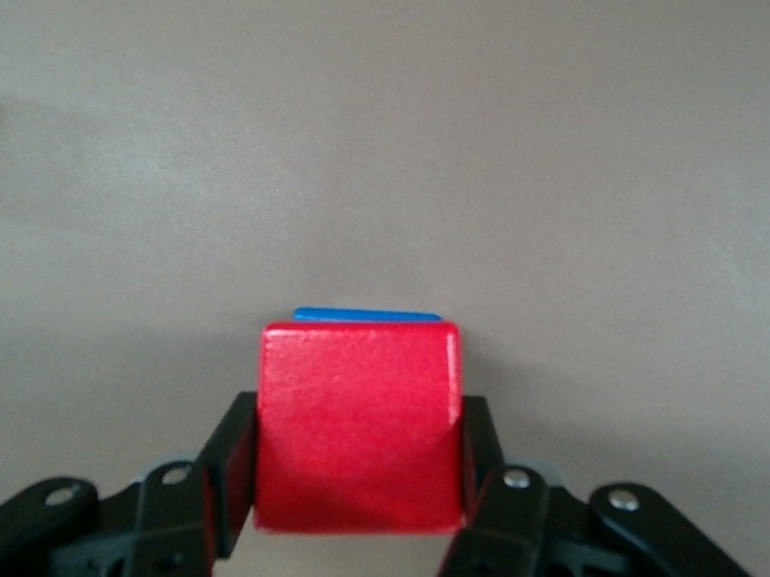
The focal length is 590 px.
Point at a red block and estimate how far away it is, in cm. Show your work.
Pixel: (359, 403)
Opposite edges: (358, 324), (358, 532)
Size in the image = 532 - 324 = 208 px
Actual size ≈ 4.9 cm
Distance = focal length × actual size / size in the image = 590 × 4.9 / 208 = 13.9 cm
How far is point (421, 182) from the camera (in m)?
0.249
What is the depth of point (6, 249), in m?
0.251
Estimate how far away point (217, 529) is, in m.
0.120
